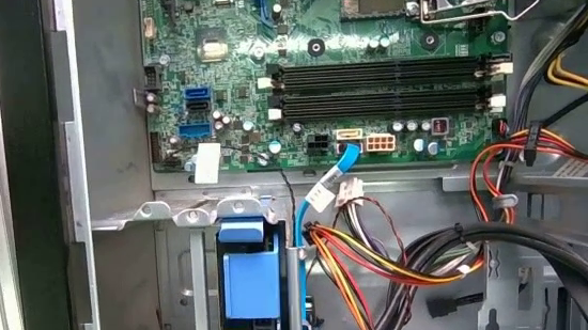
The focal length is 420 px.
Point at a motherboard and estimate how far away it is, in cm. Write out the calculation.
Pixel: (282, 60)
Edges: (145, 64), (508, 58)
Size in pixels = √((508 - 145)² + (64 - 58)²) = 363 px
True size ≈ 23.8 cm
Distance = focal length · true size / size in pixels = 420 · 23.8 / 363 = 27.5 cm
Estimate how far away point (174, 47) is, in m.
0.292
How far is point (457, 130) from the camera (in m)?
0.284
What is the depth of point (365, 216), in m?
0.306
